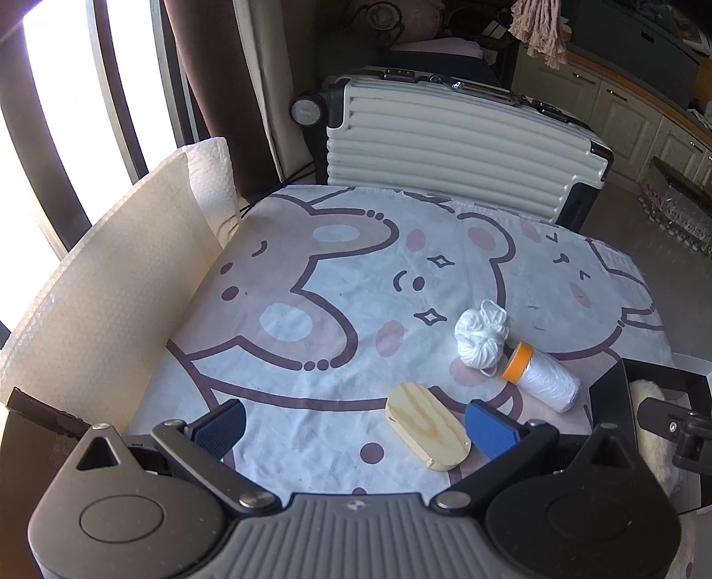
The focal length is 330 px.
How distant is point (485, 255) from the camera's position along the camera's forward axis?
0.446 m

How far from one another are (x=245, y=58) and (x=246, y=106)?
0.272 feet

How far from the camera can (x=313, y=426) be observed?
0.989 feet

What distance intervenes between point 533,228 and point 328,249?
342 mm

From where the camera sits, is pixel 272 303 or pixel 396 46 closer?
pixel 272 303

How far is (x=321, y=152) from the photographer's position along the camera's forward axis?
1.754 feet

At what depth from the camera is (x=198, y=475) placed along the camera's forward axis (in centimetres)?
6.6

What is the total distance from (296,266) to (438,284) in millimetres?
185

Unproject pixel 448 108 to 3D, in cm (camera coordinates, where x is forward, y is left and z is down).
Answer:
(39.4, -13.6, -31.6)

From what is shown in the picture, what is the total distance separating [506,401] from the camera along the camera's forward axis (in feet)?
1.029

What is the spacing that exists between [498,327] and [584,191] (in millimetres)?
356

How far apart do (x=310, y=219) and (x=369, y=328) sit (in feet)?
0.722

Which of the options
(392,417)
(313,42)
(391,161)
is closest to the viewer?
(392,417)

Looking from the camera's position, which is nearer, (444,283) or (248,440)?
(248,440)

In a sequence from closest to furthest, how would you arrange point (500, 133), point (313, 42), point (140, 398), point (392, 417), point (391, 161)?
point (392, 417), point (140, 398), point (500, 133), point (391, 161), point (313, 42)

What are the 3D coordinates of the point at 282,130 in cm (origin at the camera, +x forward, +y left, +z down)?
(45.4, 11.5, -30.9)

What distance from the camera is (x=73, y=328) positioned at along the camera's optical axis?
0.254m

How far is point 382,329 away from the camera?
36.5cm

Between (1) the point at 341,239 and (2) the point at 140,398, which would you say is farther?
(1) the point at 341,239

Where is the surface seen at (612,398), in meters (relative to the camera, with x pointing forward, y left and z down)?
(0.269, -0.274, 0.077)

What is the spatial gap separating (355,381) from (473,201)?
1.233 ft

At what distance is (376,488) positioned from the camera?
0.267 m

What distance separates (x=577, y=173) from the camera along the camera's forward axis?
1.359ft
